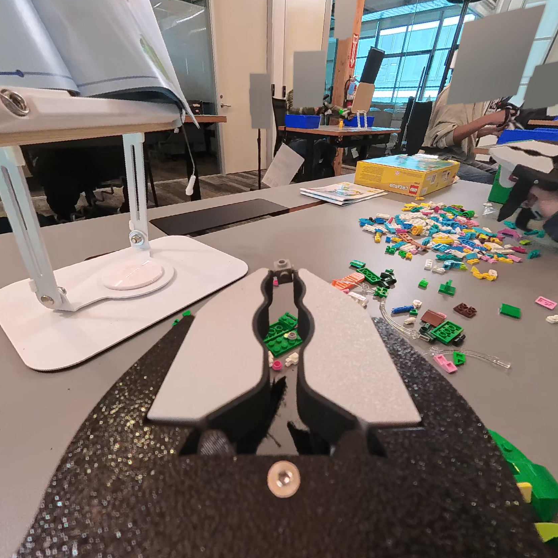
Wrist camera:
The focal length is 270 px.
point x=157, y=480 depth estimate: 4.7cm
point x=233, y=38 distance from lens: 368.5cm
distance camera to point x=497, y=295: 31.1cm
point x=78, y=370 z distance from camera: 20.0cm
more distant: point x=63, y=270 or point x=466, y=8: point x=466, y=8
